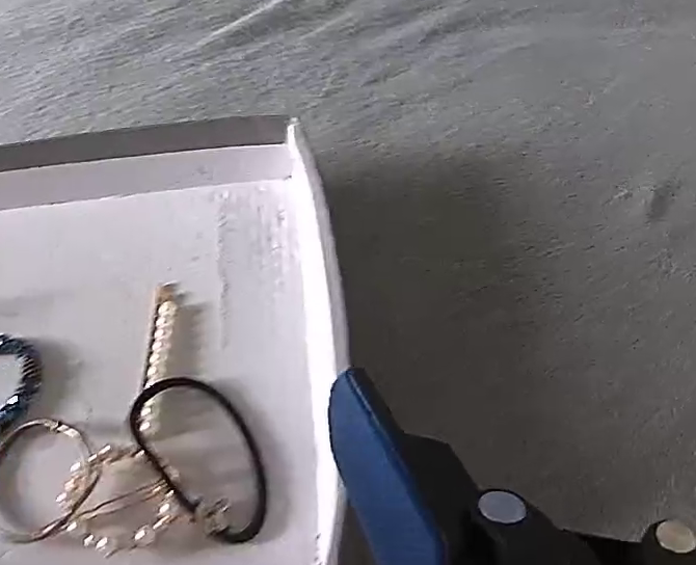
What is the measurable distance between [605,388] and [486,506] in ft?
0.518

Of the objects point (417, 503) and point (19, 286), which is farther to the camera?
point (19, 286)

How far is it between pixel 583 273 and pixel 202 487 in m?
0.172

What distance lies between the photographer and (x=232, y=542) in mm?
186

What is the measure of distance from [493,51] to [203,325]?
0.254 metres

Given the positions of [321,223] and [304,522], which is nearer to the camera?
[304,522]

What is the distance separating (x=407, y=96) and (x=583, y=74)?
0.381ft

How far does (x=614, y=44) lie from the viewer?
0.383 meters

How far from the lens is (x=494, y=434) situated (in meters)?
0.214

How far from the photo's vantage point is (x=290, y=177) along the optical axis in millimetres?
284

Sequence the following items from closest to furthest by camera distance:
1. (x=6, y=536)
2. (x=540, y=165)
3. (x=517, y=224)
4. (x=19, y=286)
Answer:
(x=6, y=536)
(x=19, y=286)
(x=517, y=224)
(x=540, y=165)

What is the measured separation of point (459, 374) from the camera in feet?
0.753

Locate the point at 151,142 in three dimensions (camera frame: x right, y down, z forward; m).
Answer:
(-0.084, -0.061, 0.263)

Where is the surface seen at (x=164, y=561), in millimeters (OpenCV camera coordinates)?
(-51, 87, 180)

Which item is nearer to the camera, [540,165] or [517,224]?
[517,224]

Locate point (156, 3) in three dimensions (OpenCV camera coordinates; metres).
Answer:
(-0.132, -0.204, 0.421)

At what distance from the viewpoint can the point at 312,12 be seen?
0.406 metres

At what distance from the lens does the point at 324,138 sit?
31.8 centimetres

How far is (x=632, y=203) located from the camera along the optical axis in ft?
0.938

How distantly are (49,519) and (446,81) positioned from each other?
296 millimetres

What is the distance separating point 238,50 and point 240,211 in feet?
0.505

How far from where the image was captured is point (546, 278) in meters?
0.258

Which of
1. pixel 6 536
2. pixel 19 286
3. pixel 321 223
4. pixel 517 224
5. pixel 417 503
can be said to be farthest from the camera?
pixel 517 224
